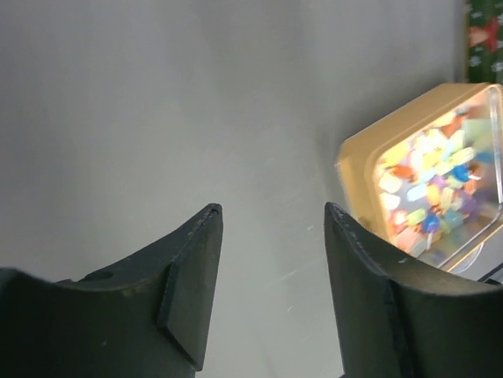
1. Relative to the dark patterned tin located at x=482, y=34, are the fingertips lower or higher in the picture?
Lower.
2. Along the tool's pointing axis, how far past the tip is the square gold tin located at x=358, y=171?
About 126mm.
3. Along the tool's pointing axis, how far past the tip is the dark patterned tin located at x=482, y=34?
About 271mm.
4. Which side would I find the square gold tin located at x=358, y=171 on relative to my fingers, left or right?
Right.
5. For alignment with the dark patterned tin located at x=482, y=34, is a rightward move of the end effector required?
Yes.
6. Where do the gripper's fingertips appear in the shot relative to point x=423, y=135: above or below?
Below.
